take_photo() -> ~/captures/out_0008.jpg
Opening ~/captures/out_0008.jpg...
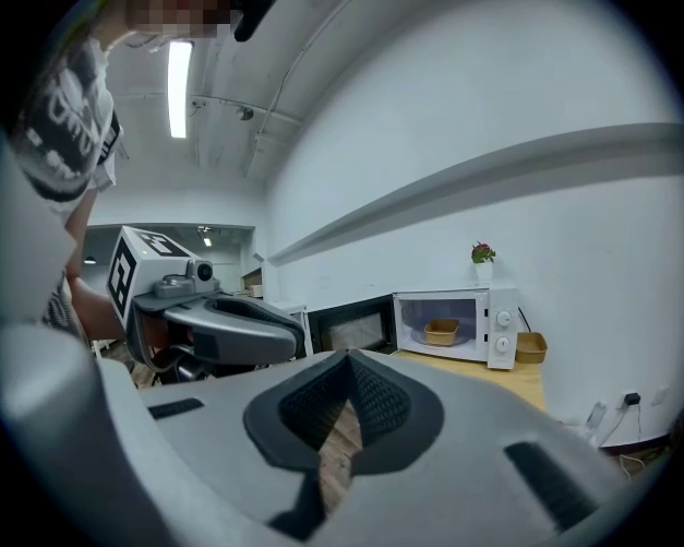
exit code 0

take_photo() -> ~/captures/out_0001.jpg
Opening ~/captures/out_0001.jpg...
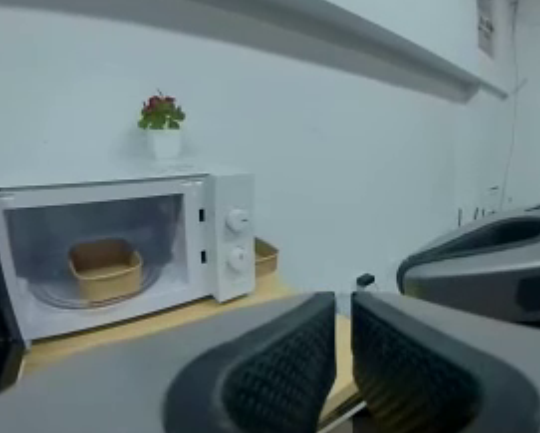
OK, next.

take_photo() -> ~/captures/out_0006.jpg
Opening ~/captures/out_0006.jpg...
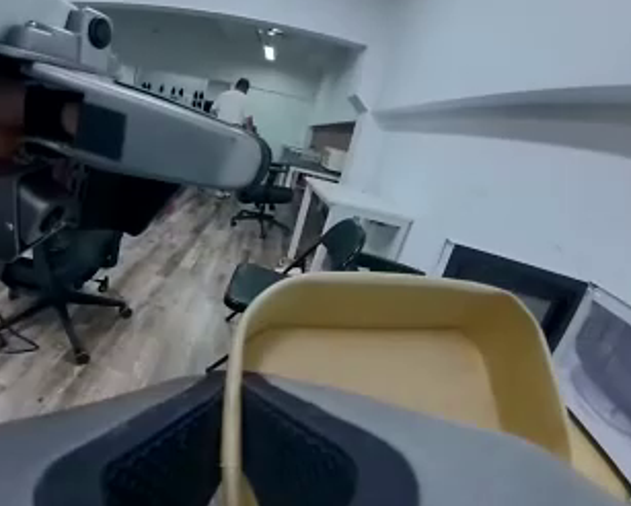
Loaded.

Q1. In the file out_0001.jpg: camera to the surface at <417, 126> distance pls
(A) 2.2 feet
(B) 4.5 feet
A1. (B)

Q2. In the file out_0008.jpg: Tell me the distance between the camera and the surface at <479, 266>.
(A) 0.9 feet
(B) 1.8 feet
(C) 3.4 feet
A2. (B)

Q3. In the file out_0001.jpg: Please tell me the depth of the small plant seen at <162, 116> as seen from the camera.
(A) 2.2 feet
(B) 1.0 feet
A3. (A)

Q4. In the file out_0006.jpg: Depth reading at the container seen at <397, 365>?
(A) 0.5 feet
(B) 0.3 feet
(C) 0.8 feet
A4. (A)

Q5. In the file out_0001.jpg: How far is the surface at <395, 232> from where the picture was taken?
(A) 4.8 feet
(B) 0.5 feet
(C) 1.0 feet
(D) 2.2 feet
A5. (A)

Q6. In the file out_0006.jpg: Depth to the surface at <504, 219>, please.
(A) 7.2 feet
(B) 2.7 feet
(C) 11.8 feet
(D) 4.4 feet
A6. (D)

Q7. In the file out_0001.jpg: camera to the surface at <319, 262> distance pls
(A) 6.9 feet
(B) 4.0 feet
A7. (B)

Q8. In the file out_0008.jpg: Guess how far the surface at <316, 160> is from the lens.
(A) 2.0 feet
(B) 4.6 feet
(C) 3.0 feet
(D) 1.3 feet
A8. (B)

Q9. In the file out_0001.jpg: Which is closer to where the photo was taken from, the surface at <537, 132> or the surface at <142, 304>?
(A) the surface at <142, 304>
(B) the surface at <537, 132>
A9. (A)

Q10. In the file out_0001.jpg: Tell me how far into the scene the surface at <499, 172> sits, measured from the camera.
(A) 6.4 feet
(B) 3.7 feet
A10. (A)

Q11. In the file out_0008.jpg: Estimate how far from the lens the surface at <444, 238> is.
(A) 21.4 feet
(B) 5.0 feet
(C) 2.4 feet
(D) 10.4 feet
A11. (C)

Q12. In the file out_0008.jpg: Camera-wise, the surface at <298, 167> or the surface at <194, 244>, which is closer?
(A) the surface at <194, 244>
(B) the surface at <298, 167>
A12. (B)

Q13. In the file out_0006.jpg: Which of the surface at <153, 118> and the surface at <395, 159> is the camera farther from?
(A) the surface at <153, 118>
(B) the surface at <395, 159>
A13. (B)

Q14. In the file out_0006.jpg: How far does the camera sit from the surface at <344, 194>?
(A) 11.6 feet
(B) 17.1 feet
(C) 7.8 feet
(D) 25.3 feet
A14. (C)

